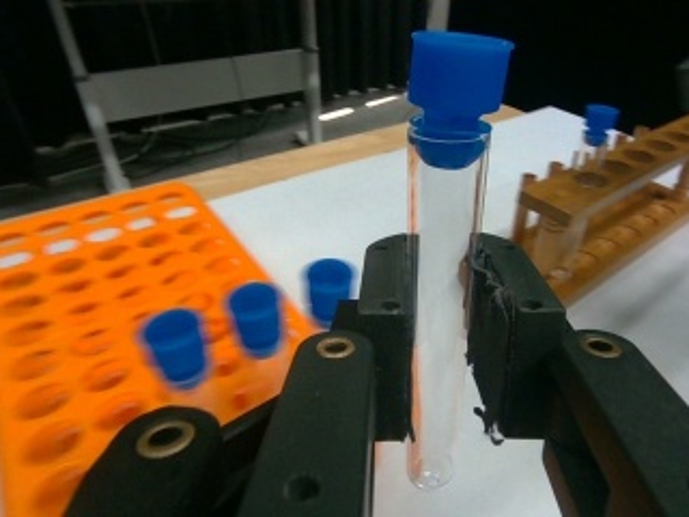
Q: If the blue-capped test tube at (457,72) were pushed directly away from the centre of the photo, which way would it move in the image, left or right?
A: right
Q: If a reach ended at the blue cap at (173,334) instead of the blue-capped test tube, which way must the arm go to fix it, right or left?
A: right
Q: Right or left: which direction should I push the blue cap at (173,334) to widen its gap from the photo's centre line?
A: left
Q: Suppose a cable pulls the blue-capped test tube and the blue cap at (173,334) toward the lens at the same speed. Does the blue-capped test tube arrive first?
A: yes
Q: Of the two sideways gaps around the orange rack at (87,266), is the gap to the left border the larger one?
A: no
